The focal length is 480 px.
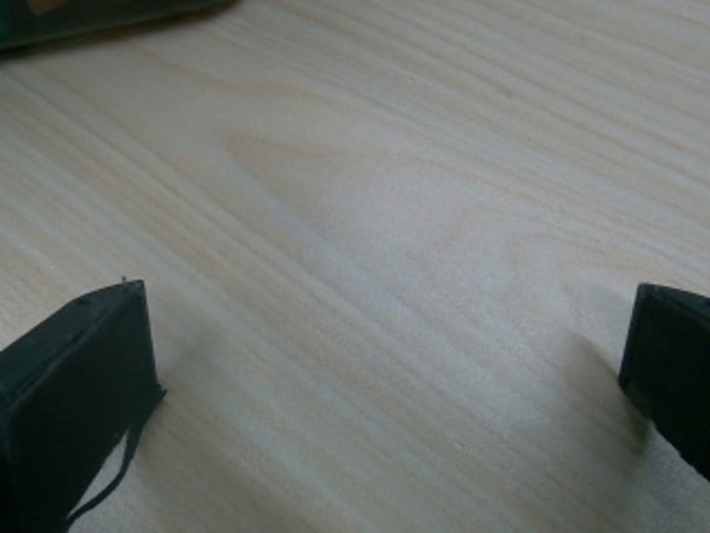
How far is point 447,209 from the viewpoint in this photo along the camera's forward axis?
0.12 metres

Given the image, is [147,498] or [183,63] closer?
[147,498]

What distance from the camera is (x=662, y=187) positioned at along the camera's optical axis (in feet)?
0.40

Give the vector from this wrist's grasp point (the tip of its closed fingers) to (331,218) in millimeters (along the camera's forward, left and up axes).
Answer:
(2, 12, 18)

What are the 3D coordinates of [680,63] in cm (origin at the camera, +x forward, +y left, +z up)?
(14.2, -9.5, 5.9)

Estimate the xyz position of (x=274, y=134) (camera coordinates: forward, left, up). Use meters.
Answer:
(0.126, 0.021, 0.035)

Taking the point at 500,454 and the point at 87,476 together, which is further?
the point at 500,454

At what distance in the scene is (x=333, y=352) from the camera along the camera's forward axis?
10.0cm

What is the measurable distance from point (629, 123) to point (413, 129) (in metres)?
0.06

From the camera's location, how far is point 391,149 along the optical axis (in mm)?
125

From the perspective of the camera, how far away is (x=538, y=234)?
4.49 inches

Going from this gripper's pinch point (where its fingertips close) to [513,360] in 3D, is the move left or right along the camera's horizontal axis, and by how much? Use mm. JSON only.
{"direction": "right", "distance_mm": 27}

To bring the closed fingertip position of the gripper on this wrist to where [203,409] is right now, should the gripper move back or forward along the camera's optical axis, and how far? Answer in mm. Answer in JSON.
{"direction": "back", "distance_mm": 18}

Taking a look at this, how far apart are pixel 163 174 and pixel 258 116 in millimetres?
30

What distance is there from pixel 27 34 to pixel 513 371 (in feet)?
0.51

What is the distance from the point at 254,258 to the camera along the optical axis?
4.32 inches

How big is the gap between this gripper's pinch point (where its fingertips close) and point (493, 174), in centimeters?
4.2

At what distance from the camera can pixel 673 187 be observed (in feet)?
0.40

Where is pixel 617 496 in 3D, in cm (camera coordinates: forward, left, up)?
(8.9, -4.8, -4.2)

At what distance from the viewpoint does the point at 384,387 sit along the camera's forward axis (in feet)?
0.32

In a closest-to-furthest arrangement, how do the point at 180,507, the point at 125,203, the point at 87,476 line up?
1. the point at 87,476
2. the point at 180,507
3. the point at 125,203

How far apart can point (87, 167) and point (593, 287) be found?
12.5cm

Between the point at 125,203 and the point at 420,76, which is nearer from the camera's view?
the point at 125,203

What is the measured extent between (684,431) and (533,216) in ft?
0.19

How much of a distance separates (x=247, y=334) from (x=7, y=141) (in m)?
0.09

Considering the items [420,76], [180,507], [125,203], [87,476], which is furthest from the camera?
[420,76]

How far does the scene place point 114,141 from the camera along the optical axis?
12.4cm
